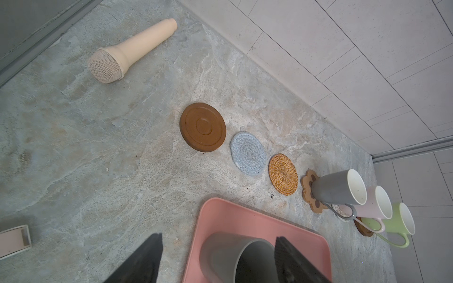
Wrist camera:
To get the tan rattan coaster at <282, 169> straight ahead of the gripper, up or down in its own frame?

down

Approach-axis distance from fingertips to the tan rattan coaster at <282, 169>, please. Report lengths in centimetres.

30.2 cm

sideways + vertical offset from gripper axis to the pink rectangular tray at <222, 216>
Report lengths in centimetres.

right: 0.5 cm, then down: 16.7 cm

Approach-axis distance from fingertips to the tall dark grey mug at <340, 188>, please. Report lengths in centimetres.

24.7 cm

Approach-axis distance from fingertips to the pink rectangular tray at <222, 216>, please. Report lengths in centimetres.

16.1 cm

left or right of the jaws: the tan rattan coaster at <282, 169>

right

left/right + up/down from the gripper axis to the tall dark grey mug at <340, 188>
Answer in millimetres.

right: 299 mm, then down: 172 mm

